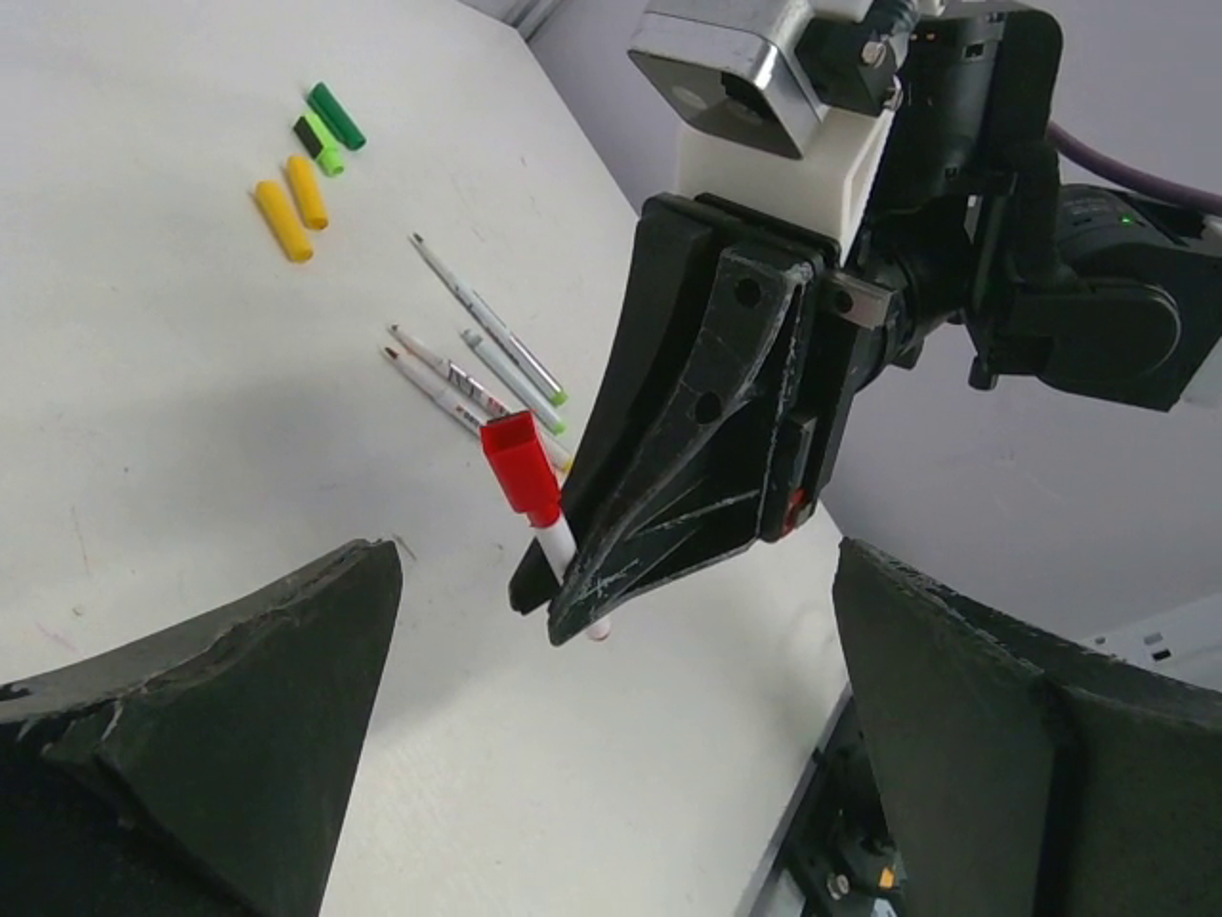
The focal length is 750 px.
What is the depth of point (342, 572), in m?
0.12
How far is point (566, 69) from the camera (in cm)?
81.7
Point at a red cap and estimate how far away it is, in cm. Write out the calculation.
Location: (510, 440)
Edges: (500, 481), (549, 463)
Apparent span = √((549 - 500)² + (481 - 463)²) = 52 px
True span ≈ 1.2 cm
Distance = focal length · true span / apparent span = 750 · 1.2 / 52 = 17.3 cm
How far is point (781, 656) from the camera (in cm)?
52.5
